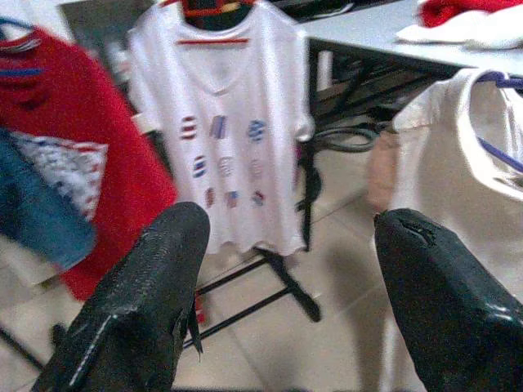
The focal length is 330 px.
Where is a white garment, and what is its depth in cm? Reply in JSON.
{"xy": [227, 105], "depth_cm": 69.4}
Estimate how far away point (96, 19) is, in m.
0.933
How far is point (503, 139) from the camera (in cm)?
33.5
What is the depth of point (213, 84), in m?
0.674
